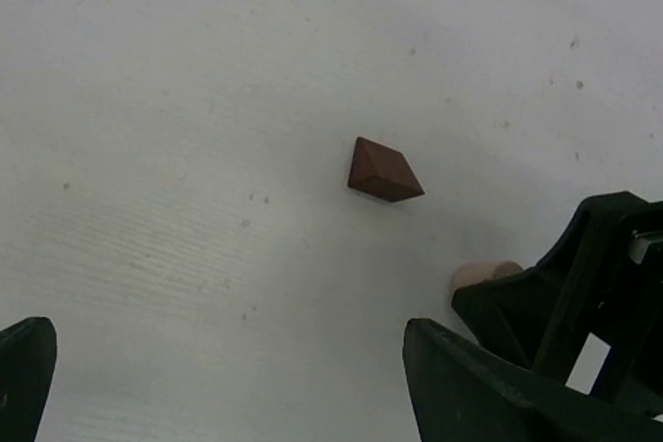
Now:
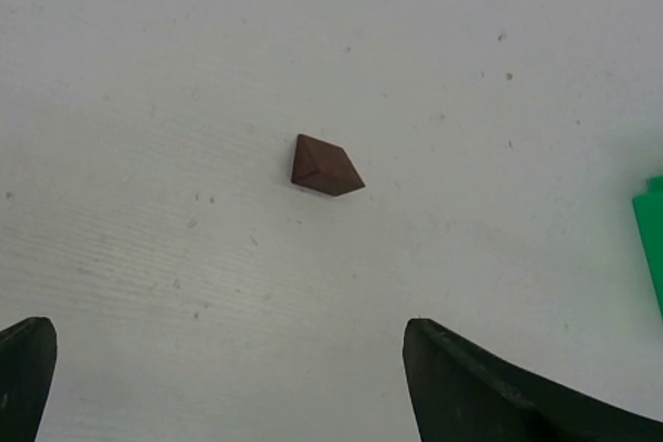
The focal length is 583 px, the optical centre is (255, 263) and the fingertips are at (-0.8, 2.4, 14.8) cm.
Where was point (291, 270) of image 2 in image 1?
[342, 275]
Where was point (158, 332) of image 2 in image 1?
[206, 331]
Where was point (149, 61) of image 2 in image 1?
[211, 57]
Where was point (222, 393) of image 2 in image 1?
[267, 397]
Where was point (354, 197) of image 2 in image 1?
[411, 204]
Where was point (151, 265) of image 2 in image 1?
[202, 263]
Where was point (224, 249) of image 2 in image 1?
[276, 250]
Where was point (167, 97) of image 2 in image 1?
[227, 94]
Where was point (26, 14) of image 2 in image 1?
[91, 6]
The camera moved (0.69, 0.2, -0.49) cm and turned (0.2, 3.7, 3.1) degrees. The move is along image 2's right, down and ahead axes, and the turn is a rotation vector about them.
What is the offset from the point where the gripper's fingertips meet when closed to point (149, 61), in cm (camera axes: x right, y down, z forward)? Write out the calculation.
Same point in image 1: (211, 57)
Lens distortion: small
With the camera's turn undone = (211, 57) rotated by (-0.2, -3.7, -3.1) degrees = (162, 61)
Disparity in x = 162 - 149 = 13 px
Pixels from centre = 162 - 255 = -93 px
Depth = (focal length * move right - pixels from centre * move ahead) / disparity = (583 * 0.69 - (-93) * (-0.49)) / 13 = (402.27 - 45.57) / 13 = 356.7 / 13 = 27.4 cm
Right of the camera = (x - centre x) * depth / focal length = (149 - 255) * 27.4 / 583 = -5.0 cm
Down from the camera = (y - centre y) * depth / focal length = (61 - 263) * 27.4 / 583 = -9.5 cm
Offset = (right, down, depth) - fingertips = (-5.0, -9.5, 27.4) - (-0.8, 2.4, 14.8) = (-4.2, -11.9, 12.6) cm
Between the fingers? no
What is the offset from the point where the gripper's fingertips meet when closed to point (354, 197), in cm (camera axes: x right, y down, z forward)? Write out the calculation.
Same point in image 1: (411, 204)
Lens distortion: small
With the camera's turn undone = (411, 204) rotated by (-0.2, -3.7, -3.1) degrees = (368, 200)
Disparity in x = 368 - 354 = 14 px
Pixels from centre = 368 - 255 = 113 px
Depth = (focal length * move right - pixels from centre * move ahead) / disparity = (583 * 0.69 - 113 * (-0.49)) / 14 = (402.27 - (-55.37)) / 14 = 457.64 / 14 = 32.7 cm
Right of the camera = (x - centre x) * depth / focal length = (354 - 255) * 32.7 / 583 = 5.6 cm
Down from the camera = (y - centre y) * depth / focal length = (197 - 263) * 32.7 / 583 = -3.7 cm
Offset = (right, down, depth) - fingertips = (5.6, -3.7, 32.7) - (-0.8, 2.4, 14.8) = (6.4, -6.1, 17.9) cm
Between the fingers? no
